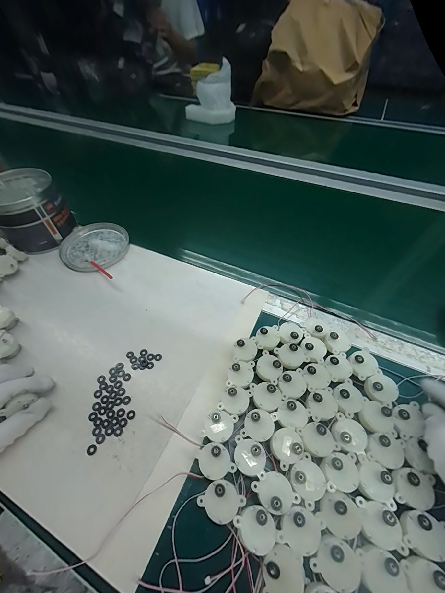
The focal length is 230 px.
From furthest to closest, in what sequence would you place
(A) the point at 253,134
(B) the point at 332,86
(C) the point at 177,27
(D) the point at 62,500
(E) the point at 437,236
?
(C) the point at 177,27 → (A) the point at 253,134 → (B) the point at 332,86 → (E) the point at 437,236 → (D) the point at 62,500

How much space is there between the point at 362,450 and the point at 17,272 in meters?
0.575

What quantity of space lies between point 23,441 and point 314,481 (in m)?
0.319

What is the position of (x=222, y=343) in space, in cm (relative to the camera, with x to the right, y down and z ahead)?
(-0.2, 7.2, 33.3)

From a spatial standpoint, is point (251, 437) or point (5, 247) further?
point (5, 247)

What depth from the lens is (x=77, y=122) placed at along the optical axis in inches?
33.70

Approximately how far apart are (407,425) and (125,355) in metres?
0.348

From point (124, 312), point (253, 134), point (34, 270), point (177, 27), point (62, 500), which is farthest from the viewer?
point (177, 27)

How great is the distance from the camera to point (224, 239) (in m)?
1.059

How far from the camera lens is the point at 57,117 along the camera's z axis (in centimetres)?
89.1

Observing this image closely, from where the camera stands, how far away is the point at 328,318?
1.202 feet

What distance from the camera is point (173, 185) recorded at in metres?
1.010

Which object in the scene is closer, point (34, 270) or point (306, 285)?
point (34, 270)

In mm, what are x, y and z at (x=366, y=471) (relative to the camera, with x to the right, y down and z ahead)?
(140, 174, 224)

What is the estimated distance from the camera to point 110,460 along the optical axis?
0.238 meters

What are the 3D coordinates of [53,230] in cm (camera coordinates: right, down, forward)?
(-31.8, -12.0, 42.8)

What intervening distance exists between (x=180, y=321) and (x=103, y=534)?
0.819 ft

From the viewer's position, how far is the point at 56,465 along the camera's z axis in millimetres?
232

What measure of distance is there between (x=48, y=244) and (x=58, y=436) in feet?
1.155

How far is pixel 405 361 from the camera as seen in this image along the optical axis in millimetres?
326

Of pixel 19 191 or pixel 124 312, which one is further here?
pixel 19 191

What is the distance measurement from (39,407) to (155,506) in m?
0.173

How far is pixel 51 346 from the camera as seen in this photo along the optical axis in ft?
1.077
